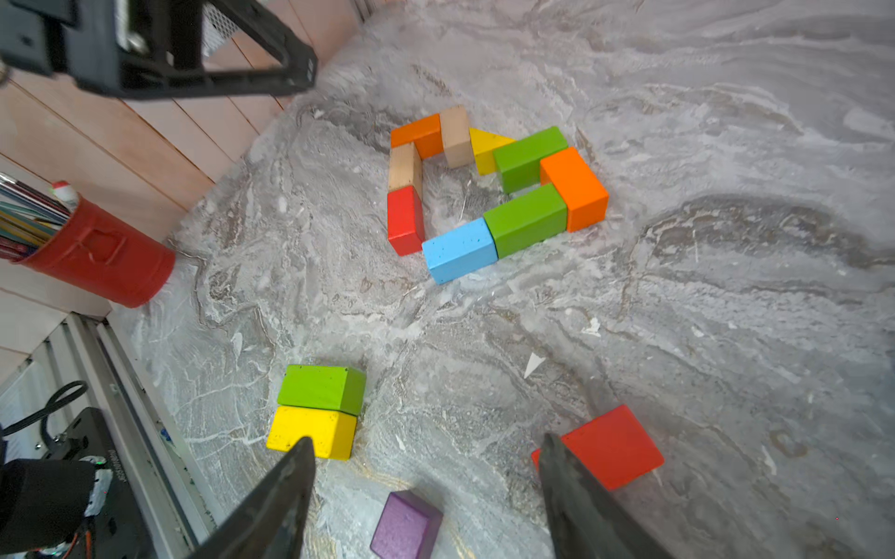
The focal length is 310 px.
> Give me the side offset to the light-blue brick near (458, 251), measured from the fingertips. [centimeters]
Right: 2.2 cm
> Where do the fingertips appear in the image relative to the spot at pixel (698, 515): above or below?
Above
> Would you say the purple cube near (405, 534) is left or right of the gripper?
Left
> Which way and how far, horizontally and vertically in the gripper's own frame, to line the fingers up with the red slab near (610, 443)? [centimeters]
Right: 9.6 cm and down: 6.2 cm
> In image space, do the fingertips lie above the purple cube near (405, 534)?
Yes
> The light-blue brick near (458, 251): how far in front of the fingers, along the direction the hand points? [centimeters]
Around 17.8 cm
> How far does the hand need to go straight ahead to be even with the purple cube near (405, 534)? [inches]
Around 1.4 in
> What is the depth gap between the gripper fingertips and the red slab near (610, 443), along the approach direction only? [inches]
Around 2.0 in
